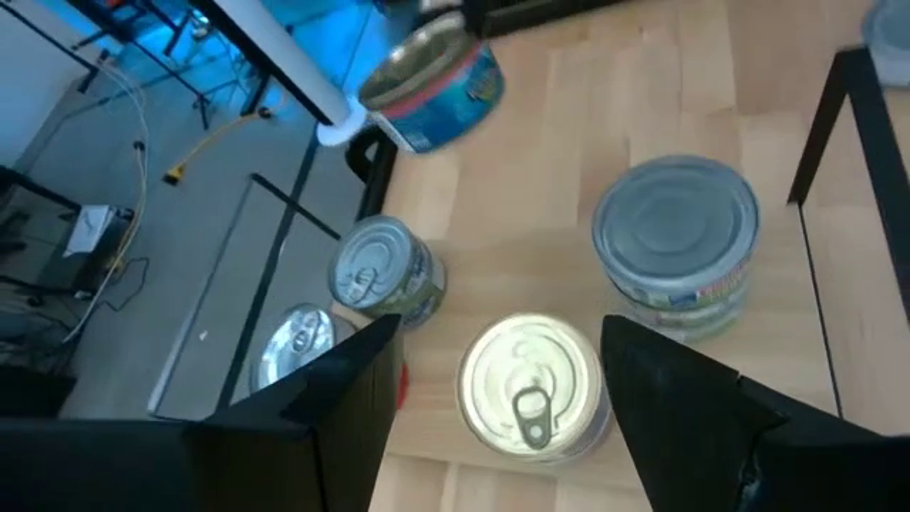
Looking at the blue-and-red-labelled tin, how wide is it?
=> 7.5 centimeters
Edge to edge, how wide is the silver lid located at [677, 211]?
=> 8.5 centimeters
